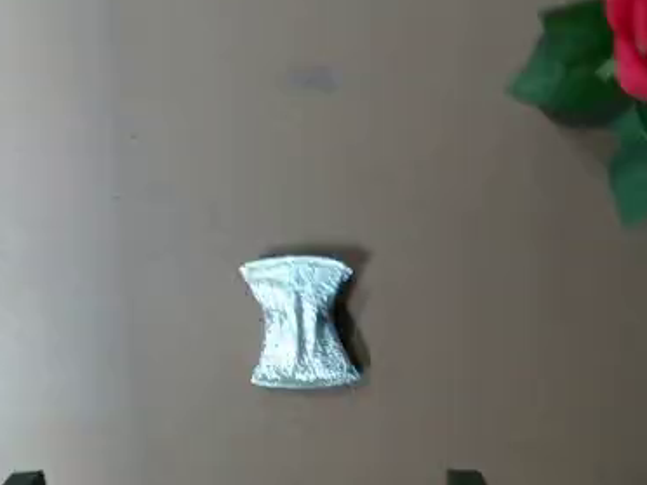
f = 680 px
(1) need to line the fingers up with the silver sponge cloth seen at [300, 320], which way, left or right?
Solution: right
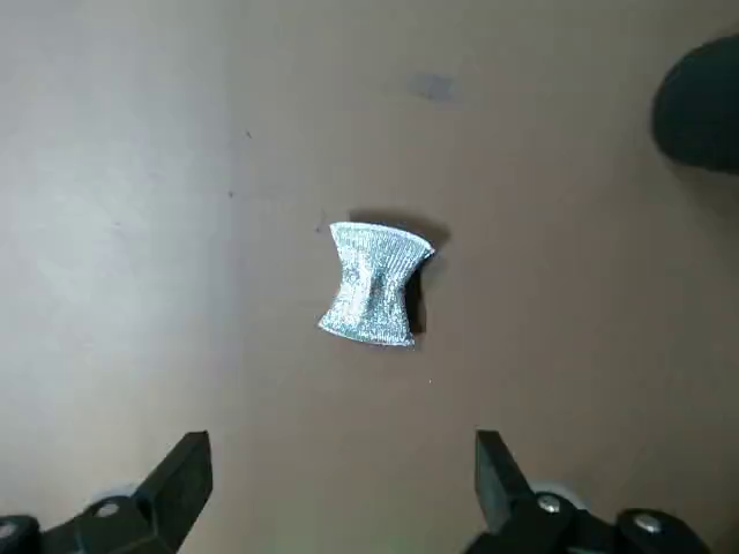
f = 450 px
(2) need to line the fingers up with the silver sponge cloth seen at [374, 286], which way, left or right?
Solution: right
